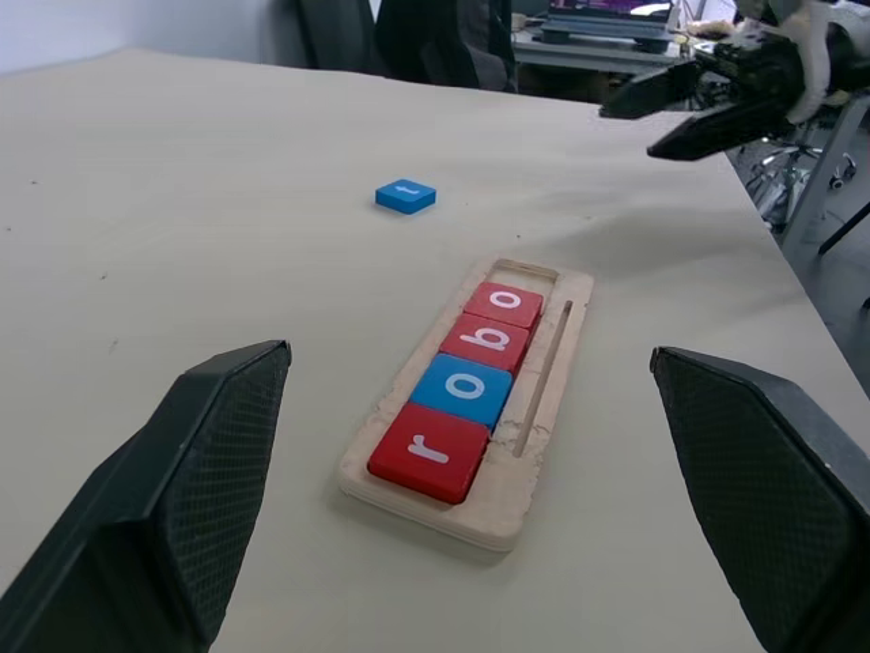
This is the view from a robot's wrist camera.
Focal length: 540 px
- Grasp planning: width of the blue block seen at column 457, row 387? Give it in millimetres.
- It measures about 35 mm.
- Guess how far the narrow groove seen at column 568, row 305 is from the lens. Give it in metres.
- It's 0.285 m away.
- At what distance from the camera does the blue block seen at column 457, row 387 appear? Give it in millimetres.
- About 214 mm from the camera.
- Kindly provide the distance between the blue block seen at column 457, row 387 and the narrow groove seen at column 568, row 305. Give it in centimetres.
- 10.1 cm or so.
